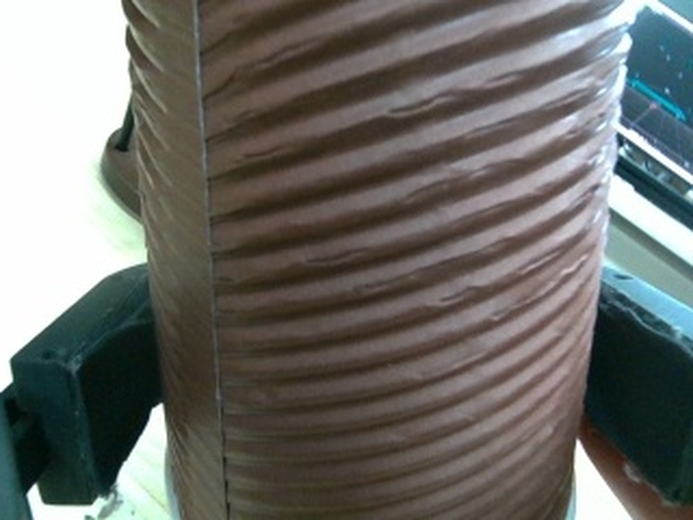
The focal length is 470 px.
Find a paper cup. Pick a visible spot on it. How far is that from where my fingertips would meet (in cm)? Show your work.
Where the fingertips would meet: at (360, 287), depth ≈ 11.2 cm
Paper cup: at (386, 250), depth ≈ 4.9 cm
Ahead = object depth − fingertip depth = 4.9 − 11.2 = -6.3 cm
Right of the fingertips ≈ -0.2 cm
Down from the fingertips ≈ -0.8 cm
Distance = √(ahead² + right² + down²) = √((-6.3)² + (-0.2)² + (-0.8)²) = 6.4 cm
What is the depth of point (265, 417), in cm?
5.7
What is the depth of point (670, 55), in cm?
148.5
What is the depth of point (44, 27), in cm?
36.1
